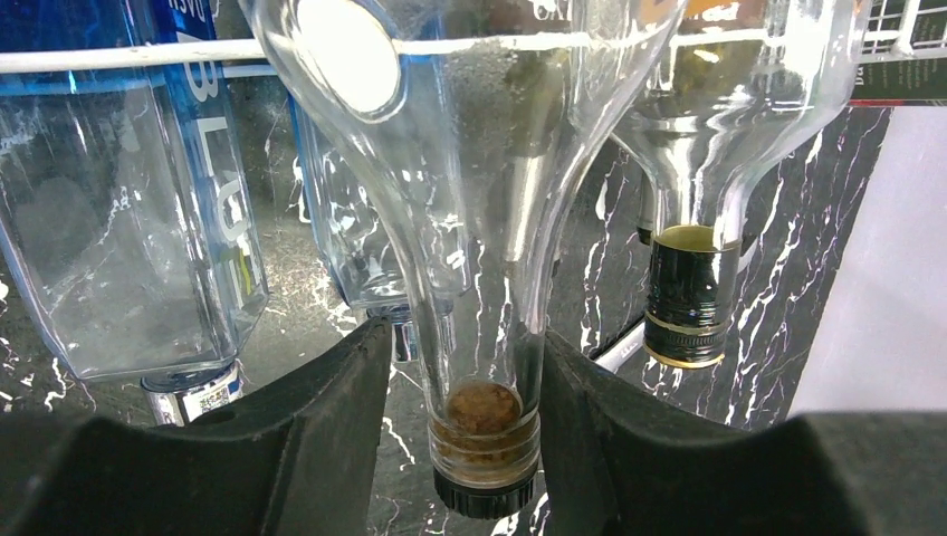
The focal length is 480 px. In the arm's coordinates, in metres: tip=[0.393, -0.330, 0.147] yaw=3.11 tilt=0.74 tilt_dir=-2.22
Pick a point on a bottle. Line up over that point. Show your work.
Bottle: pixel (130, 245)
Going straight down, the gripper lands at: (396, 281)
Offset right in the image ≈ -0.086 m
Offset up in the image ≈ 0.025 m
Image right, in the arm's axes = (cos(yaw), sin(yaw)) = (cos(3.11), sin(3.11)) = (-1.000, 0.032)
Image up, in the arm's axes = (-sin(yaw), cos(yaw)) = (-0.032, -1.000)
Move = offset right × image right + offset up × image up = -0.086 × (-1.000, 0.032) + 0.025 × (-0.032, -1.000) = (0.085, -0.028) m
Goal = tip + move = (0.393, -0.330) + (0.085, -0.028) = (0.478, -0.358) m
Length of the move = √(0.085² + (-0.028)²) = 0.089 m
Lined up before the move (within 0.02 m)? 0.089 ≥ 0.02, so no
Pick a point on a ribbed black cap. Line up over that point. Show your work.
Ribbed black cap: pixel (478, 503)
Going straight down, the gripper lands at: (396, 281)
Offset right in the image ≈ -0.016 m, ignoring height (the point only appears right of the landing spot because of the viewpoint)
Offset up in the image ≈ -0.024 m
Image right, in the arm's axes = (cos(yaw), sin(yaw)) = (cos(3.11), sin(3.11)) = (-1.000, 0.032)
Image up, in the arm's axes = (-sin(yaw), cos(yaw)) = (-0.032, -1.000)
Move = offset right × image right + offset up × image up = -0.016 × (-1.000, 0.032) + (-0.024) × (-0.032, -1.000) = (0.017, 0.023) m
Goal = tip + move = (0.393, -0.330) + (0.017, 0.023) = (0.410, -0.307) m
Length of the move = √(0.017² + 0.023²) = 0.029 m
Lined up before the move (within 0.02 m)? 0.029 ≥ 0.02, so no
